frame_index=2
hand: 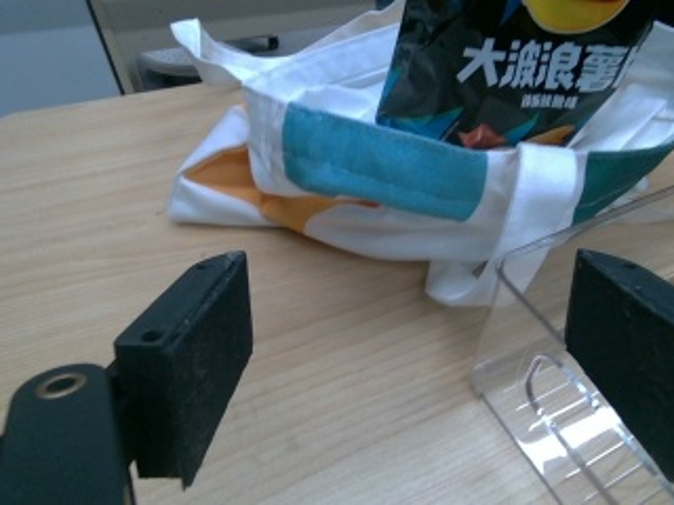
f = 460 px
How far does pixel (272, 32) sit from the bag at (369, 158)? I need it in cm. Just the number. 137.6
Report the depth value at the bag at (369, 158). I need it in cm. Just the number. 19.5
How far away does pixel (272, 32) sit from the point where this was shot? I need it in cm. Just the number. 140.0
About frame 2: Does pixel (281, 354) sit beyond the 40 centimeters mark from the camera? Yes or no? No
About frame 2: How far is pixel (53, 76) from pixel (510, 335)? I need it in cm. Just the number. 142.1
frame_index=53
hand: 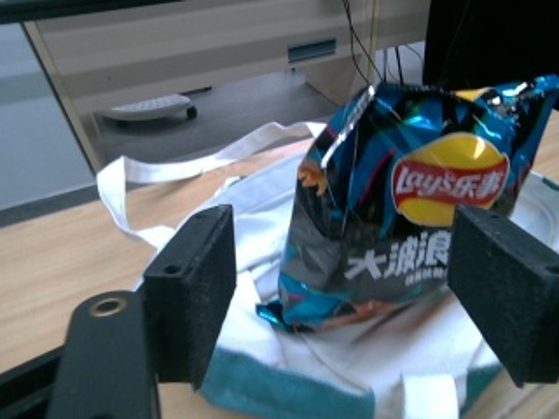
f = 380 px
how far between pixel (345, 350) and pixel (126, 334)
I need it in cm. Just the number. 23.7
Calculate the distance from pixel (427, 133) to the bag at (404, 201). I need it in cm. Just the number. 3.5
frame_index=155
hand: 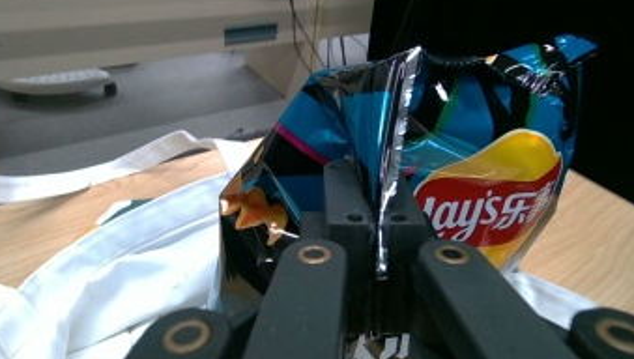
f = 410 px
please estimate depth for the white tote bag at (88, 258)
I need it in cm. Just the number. 26.6
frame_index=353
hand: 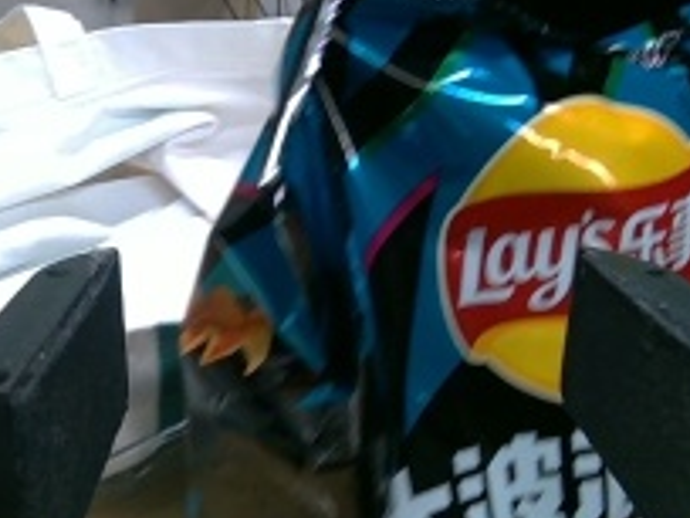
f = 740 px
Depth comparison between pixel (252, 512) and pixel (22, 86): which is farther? pixel (22, 86)
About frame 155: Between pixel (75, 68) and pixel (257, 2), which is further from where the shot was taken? pixel (257, 2)
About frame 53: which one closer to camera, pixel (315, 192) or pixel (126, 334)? pixel (126, 334)
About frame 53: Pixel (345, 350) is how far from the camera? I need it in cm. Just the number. 27.0
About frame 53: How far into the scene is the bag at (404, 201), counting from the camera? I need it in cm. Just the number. 18.7
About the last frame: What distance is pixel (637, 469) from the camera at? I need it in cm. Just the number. 8.9
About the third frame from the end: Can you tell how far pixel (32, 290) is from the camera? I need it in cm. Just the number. 35.6
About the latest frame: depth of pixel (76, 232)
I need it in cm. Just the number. 35.7
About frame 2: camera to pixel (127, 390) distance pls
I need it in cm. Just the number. 6.8
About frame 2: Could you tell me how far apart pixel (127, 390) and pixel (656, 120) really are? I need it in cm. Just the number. 31.0
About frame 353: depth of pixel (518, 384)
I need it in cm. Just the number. 14.6
